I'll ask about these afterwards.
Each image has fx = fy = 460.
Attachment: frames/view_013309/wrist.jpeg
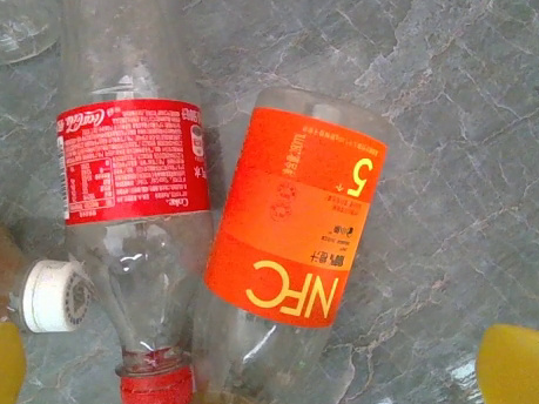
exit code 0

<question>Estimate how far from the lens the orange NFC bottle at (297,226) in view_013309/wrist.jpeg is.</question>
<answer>16.9 centimetres</answer>
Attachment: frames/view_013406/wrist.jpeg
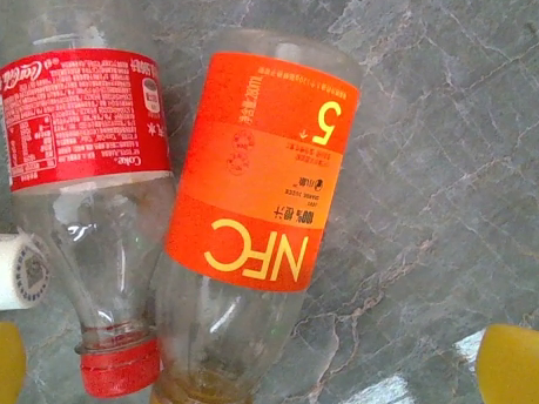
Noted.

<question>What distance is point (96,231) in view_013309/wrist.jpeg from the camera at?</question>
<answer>17.3 centimetres</answer>
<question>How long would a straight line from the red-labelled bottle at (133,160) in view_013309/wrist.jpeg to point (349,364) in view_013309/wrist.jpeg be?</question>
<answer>14.2 centimetres</answer>
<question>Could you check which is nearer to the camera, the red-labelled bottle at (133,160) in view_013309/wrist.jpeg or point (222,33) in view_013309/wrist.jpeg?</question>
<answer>the red-labelled bottle at (133,160) in view_013309/wrist.jpeg</answer>
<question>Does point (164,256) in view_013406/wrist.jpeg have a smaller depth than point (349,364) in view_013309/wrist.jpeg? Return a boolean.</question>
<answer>true</answer>
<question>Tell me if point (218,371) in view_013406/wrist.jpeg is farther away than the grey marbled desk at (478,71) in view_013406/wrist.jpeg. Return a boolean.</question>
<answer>false</answer>
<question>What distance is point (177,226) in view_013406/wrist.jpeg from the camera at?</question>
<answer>16.3 centimetres</answer>
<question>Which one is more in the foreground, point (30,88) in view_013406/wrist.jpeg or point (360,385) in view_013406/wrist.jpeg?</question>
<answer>point (30,88) in view_013406/wrist.jpeg</answer>
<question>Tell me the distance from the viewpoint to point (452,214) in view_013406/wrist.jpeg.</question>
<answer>20.7 centimetres</answer>
